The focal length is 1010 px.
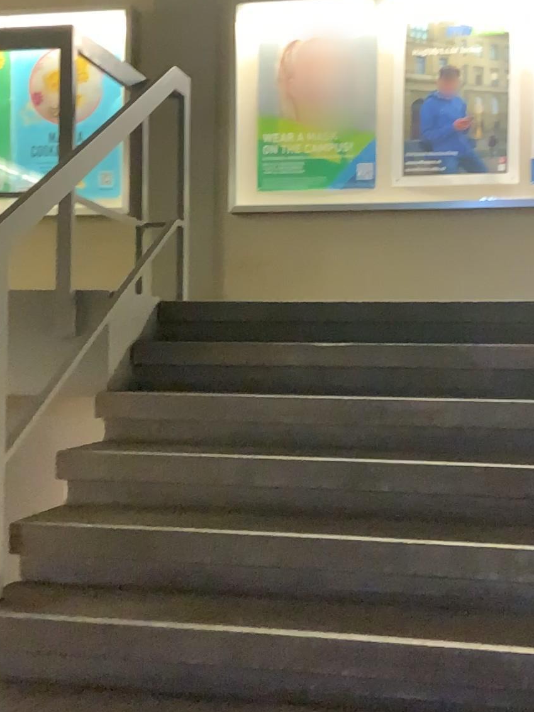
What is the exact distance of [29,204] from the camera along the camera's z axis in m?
2.78

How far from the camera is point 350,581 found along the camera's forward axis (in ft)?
8.25

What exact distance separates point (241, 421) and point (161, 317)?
92cm

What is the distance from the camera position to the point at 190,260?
4.08 m

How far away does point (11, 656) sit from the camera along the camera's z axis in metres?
2.43

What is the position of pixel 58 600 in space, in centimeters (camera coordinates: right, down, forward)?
(-53, 62, 262)

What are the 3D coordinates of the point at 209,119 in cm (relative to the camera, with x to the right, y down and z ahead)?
(-23, -95, 402)

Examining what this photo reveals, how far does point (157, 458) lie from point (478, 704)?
132cm

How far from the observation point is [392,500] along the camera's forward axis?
9.04ft

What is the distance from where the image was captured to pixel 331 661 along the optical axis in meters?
2.30

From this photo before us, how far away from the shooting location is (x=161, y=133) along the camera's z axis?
3939 mm

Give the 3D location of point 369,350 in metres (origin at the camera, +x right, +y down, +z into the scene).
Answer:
(0.35, -0.02, 3.43)

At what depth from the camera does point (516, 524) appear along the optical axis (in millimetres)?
2602

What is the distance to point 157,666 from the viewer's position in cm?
235

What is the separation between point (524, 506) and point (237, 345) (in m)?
1.29
